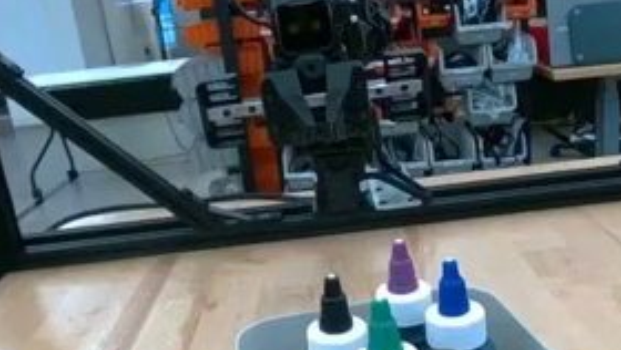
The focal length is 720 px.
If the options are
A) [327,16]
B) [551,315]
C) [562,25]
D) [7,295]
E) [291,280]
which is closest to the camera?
[551,315]

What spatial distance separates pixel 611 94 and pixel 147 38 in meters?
3.25

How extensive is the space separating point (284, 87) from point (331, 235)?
237 mm

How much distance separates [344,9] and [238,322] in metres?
0.27

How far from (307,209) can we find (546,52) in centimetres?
172.8

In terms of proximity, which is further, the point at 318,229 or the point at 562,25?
the point at 562,25

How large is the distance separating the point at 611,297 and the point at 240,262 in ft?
1.12

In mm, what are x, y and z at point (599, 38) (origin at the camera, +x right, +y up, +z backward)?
(893, 418, -2213)

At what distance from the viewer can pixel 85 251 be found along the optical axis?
75.8 cm

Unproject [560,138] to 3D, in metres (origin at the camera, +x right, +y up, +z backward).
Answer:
(0.915, 0.133, -2.608)

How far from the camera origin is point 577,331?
1.575 feet

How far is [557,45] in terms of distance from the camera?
2.25 m

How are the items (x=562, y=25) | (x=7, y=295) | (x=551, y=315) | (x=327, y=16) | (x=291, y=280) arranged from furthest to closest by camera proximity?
(x=562, y=25) → (x=7, y=295) → (x=291, y=280) → (x=327, y=16) → (x=551, y=315)

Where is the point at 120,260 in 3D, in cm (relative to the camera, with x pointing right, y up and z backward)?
(-19.5, -8.9, -75.1)

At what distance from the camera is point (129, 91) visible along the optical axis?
3.61 m

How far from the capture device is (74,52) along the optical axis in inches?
190.78

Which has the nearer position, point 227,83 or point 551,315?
point 551,315

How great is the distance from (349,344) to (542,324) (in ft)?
0.79

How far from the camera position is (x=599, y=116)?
8.080ft

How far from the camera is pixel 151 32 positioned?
4.84 m

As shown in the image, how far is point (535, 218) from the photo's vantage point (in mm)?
720

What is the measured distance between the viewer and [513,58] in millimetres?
2229
